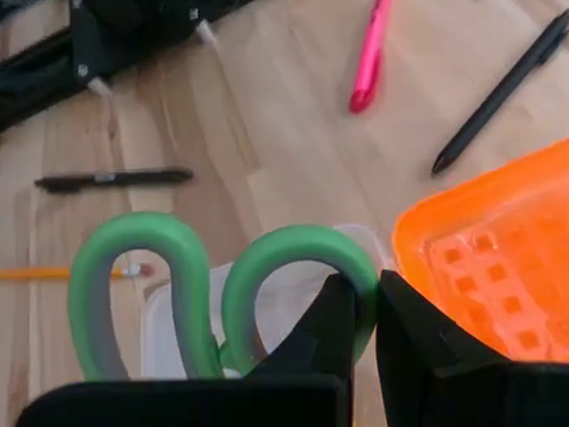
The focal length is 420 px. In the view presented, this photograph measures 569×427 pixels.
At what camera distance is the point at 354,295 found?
0.290ft

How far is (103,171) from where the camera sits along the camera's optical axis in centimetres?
34.0

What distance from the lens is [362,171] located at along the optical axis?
259mm

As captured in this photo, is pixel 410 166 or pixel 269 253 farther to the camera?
pixel 410 166

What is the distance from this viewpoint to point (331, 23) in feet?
1.076

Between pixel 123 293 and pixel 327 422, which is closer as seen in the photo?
pixel 327 422

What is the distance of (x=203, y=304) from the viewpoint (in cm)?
10.0

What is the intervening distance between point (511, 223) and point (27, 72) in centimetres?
42.7

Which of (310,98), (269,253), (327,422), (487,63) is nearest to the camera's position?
(327,422)

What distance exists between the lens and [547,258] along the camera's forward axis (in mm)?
197

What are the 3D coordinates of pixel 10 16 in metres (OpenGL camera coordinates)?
(-0.318, 0.230, -0.510)

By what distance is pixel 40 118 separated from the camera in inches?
15.72

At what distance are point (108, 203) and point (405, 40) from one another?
251 millimetres

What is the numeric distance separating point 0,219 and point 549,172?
402 mm

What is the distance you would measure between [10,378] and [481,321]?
0.291 m

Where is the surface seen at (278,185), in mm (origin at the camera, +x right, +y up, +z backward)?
(-3, 19, -276)

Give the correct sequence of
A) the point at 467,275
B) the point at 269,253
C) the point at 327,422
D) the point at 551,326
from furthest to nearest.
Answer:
the point at 467,275 → the point at 551,326 → the point at 269,253 → the point at 327,422

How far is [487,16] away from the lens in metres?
0.280

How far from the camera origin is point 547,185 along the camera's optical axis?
21.5 centimetres

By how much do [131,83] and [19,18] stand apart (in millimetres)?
237

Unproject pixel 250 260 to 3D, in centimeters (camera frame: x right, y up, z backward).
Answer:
(-0.8, -1.1, -9.6)

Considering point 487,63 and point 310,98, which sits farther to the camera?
point 310,98

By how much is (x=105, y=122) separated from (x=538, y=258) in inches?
13.41
